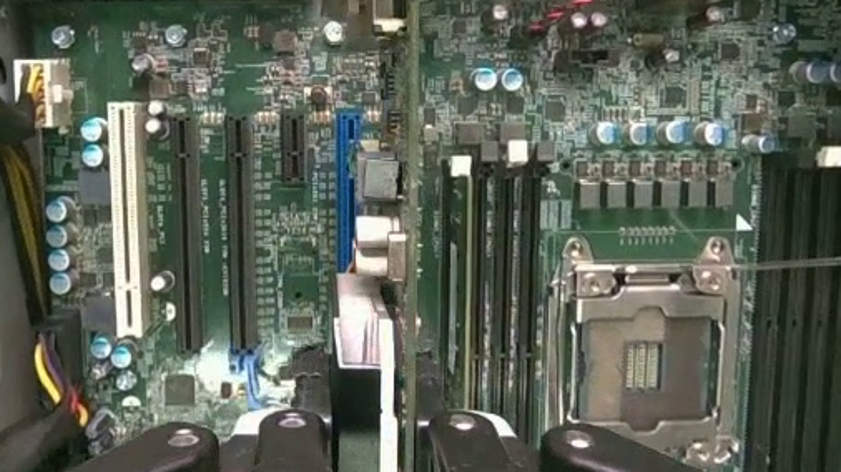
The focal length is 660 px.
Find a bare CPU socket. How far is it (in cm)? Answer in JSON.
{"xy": [644, 349], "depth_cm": 25.5}
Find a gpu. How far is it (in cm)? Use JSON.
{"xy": [364, 349], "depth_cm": 12.6}
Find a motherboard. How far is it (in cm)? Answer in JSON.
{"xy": [261, 92], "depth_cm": 24.5}
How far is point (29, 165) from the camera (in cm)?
22.8
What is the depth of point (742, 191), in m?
0.25
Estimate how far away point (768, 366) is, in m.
0.26
